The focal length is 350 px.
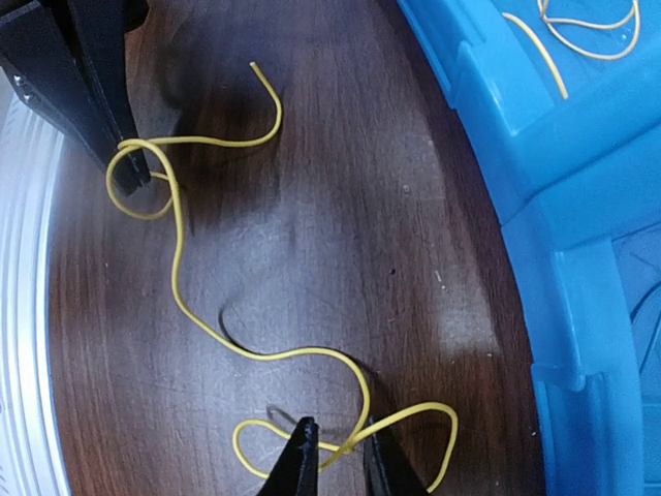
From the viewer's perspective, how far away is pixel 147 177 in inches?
4.62

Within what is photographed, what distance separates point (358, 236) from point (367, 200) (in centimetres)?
1.3

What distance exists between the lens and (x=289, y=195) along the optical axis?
134 mm

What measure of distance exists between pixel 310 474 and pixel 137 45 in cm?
24.7

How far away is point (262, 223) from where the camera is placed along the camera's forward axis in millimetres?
134

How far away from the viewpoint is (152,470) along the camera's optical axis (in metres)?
0.126

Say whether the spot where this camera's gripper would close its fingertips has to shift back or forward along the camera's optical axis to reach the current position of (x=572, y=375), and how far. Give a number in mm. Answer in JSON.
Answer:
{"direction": "back", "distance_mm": 34}

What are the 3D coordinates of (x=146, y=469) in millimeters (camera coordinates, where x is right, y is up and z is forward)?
(-91, -107, 127)

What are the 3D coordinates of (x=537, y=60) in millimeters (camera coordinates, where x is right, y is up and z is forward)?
(87, 79, 119)

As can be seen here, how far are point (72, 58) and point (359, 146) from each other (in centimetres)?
10.8

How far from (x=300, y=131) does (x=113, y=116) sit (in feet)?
0.242

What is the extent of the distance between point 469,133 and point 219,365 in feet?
0.401

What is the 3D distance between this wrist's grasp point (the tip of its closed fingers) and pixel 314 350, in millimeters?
35

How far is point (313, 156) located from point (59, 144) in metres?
0.187

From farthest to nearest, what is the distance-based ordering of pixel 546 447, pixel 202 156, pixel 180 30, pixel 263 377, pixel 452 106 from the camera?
pixel 180 30 > pixel 202 156 > pixel 263 377 > pixel 452 106 > pixel 546 447

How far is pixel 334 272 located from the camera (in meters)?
0.125

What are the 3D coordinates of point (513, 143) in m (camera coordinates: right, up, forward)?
(0.038, 0.022, 0.065)

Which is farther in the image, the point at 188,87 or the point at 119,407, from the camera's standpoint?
the point at 188,87

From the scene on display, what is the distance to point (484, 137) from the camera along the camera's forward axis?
82 mm

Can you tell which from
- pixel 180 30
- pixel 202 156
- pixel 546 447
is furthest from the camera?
pixel 180 30

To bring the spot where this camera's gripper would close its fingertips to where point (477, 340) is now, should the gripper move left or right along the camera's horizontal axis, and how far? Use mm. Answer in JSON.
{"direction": "right", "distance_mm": 47}

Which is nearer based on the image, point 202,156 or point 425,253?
point 425,253

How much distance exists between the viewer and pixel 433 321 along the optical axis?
115mm

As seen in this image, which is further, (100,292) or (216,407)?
(100,292)

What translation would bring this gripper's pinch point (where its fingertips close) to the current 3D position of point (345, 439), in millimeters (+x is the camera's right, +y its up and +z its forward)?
(2, -15, 21)

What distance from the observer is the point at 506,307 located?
11.0cm

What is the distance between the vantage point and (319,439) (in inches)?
4.54
